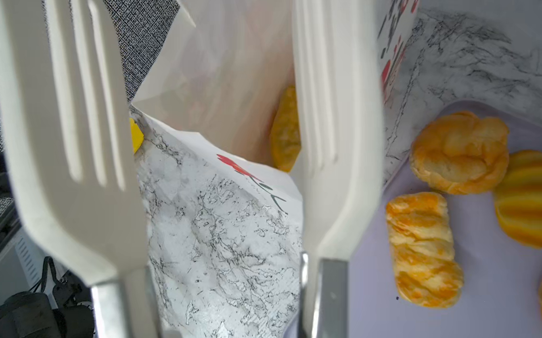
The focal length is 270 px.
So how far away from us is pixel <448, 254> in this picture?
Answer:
About 29.7 centimeters from the camera.
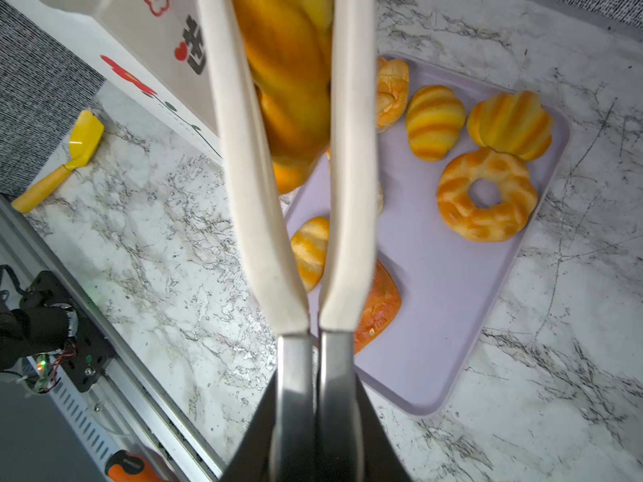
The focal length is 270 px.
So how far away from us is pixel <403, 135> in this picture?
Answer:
About 36.7 centimeters from the camera.
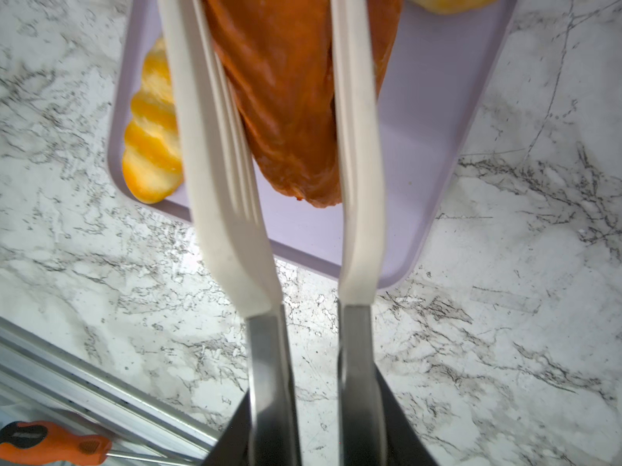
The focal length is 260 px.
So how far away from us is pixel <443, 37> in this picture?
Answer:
About 18.7 centimeters from the camera.
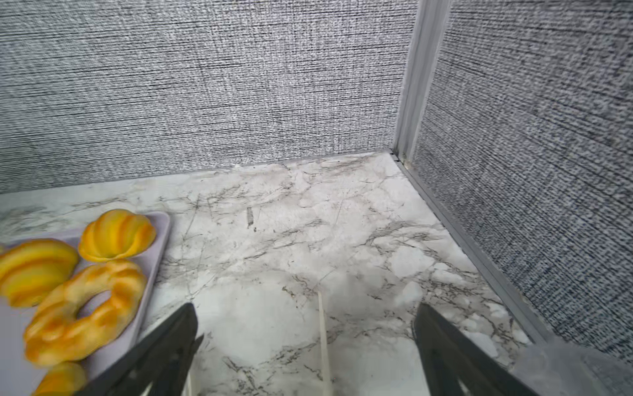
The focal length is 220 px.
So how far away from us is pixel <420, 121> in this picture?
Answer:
About 44.9 centimeters from the camera.
